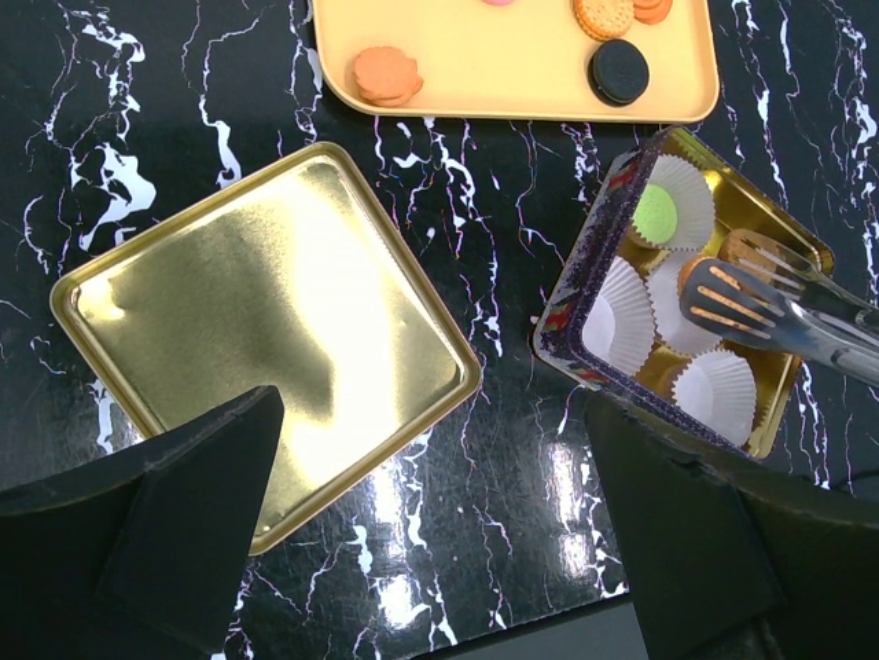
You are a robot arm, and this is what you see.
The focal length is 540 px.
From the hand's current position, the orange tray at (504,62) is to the right.
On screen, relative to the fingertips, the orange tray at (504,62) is higher.
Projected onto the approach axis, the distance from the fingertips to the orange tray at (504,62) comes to 11.7 inches.
